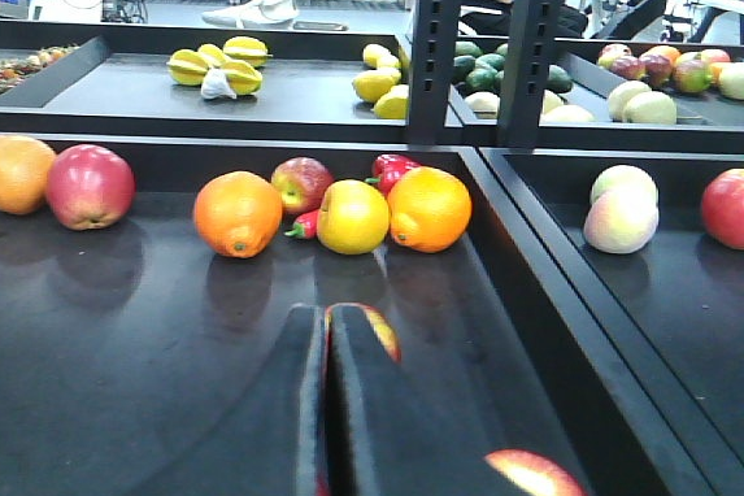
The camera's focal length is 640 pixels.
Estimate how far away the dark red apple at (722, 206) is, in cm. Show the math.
Physical size ≈ 8.4 cm
Edges: (722, 173), (722, 243)
Size in the image = 243 - 173 = 70 px
Distance = focal length · physical size / size in the image = 640 · 8.4 / 70 = 76.8 cm
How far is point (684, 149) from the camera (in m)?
0.960
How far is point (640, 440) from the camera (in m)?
0.385
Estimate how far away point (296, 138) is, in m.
0.951
